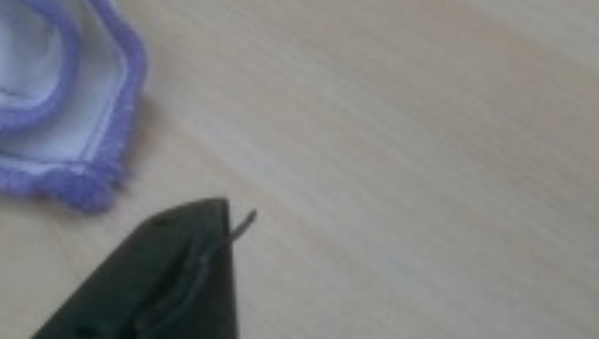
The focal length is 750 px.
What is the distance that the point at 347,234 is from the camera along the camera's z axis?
0.531ft

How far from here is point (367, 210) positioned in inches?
6.47

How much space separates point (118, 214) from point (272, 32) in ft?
0.205

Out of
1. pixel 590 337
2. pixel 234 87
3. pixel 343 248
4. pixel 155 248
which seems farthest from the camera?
pixel 234 87

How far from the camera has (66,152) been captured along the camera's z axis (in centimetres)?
18.7

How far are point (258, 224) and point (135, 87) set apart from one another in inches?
2.02

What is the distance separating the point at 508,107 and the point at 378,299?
0.193 ft

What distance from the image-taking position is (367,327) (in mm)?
149

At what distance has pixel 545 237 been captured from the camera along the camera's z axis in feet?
0.505

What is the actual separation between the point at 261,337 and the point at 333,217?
0.101ft

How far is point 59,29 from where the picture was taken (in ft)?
0.638

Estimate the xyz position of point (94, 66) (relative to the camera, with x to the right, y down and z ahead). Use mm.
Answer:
(-51, -26, 199)

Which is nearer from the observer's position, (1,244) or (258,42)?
(1,244)

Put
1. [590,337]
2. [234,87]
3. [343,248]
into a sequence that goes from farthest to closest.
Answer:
[234,87] → [343,248] → [590,337]

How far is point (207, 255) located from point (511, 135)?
0.347ft

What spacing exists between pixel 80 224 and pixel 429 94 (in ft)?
0.283

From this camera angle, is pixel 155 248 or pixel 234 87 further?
pixel 234 87

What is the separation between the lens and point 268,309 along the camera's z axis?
6.08 inches

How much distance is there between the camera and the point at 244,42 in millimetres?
199

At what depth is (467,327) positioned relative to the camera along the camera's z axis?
0.477 feet

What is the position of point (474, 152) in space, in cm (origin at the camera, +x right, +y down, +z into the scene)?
(4.1, -0.4, 16.9)

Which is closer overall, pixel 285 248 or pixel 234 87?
pixel 285 248

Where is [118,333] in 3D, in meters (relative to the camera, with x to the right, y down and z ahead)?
(-0.016, 0.015, 0.069)
